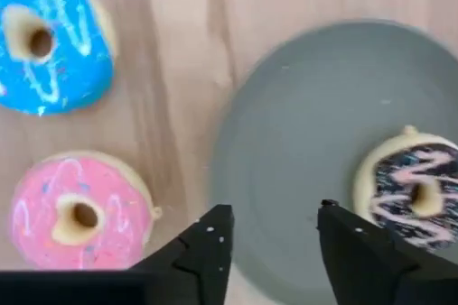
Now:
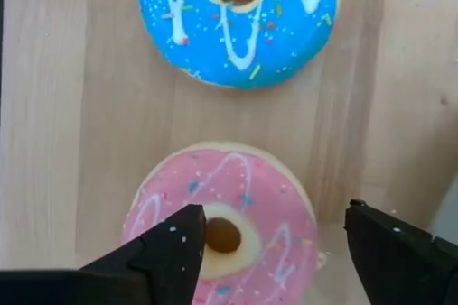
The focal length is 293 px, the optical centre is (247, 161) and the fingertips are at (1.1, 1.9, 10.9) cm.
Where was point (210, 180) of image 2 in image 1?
[55, 181]
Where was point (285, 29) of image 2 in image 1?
[74, 69]
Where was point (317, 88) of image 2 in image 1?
[127, 97]
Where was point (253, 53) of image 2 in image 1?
[58, 90]
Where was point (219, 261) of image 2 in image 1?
[84, 231]
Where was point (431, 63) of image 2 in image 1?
[199, 62]
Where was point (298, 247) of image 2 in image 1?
[126, 207]
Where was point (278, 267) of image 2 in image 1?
[118, 223]
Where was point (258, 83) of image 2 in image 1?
[74, 106]
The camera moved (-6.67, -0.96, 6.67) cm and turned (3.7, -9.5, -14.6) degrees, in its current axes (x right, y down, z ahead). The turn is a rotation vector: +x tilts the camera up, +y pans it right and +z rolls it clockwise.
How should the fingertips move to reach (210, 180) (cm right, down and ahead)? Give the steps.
Match in image 1: (55, 181)
Lens distortion: small
Corrected for the turn = (55, 181) rotated by (-3.7, 9.5, 14.6) degrees = (116, 158)
Shift in x = 116 - 210 = -94 px
Pixels from centre = 116 - 247 = -131 px
Depth = (focal length * move right - pixels from centre * move ahead) / shift = (293 * (-6.67) - (-131) * 6.67) / (-94) = (-1954.31 - (-873.77)) / (-94) = -1080.54 / (-94) = 11.5 cm
Right of the camera = (x - centre x) * depth / focal length = (210 - 247) * 11.5 / 293 = -1.5 cm
Down from the camera = (y - centre y) * depth / focal length = (180 - 161) * 11.5 / 293 = 0.7 cm
Offset = (right, down, depth) - fingertips = (-1.5, 0.7, 11.5) - (1.1, 1.9, 10.9) = (-2.6, -1.2, 0.6) cm
Between the fingers? maybe
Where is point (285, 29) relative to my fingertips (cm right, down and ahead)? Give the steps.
Match in image 1: (74, 69)
Lens distortion: small
Corrected for the turn = (74, 69) rotated by (-3.7, 9.5, 14.6) degrees = (160, 64)
Shift in x = 160 - 285 = -125 px
Pixels from centre = 160 - 247 = -87 px
Depth = (focal length * move right - pixels from centre * move ahead) / shift = (293 * (-6.67) - (-87) * 6.67) / (-125) = (-1954.31 - (-580.29)) / (-125) = -1374.02 / (-125) = 11.0 cm
Right of the camera = (x - centre x) * depth / focal length = (285 - 247) * 11.0 / 293 = 1.4 cm
Down from the camera = (y - centre y) * depth / focal length = (29 - 161) * 11.0 / 293 = -5.0 cm
Offset = (right, down, depth) - fingertips = (1.4, -5.0, 11.0) - (1.1, 1.9, 10.9) = (0.3, -6.9, 0.1) cm
Between the fingers? no
